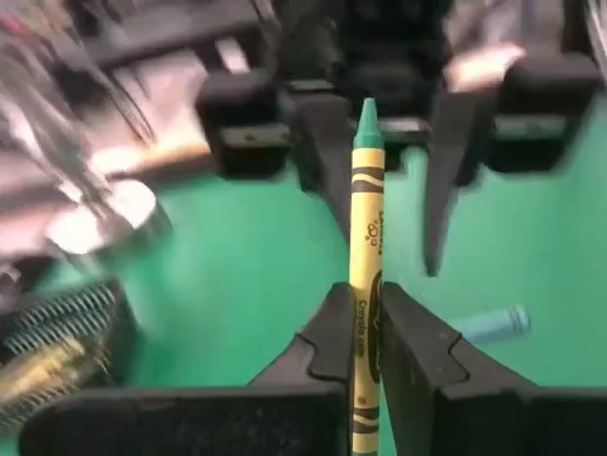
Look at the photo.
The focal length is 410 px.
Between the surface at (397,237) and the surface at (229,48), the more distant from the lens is the surface at (229,48).
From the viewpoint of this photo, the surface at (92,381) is 313 mm away.
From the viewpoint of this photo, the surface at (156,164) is 678 mm away.
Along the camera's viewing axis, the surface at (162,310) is 409 mm out.
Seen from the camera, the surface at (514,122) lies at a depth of 193 mm.
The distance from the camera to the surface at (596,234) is 337 mm.
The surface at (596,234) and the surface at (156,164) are 607 mm apart.
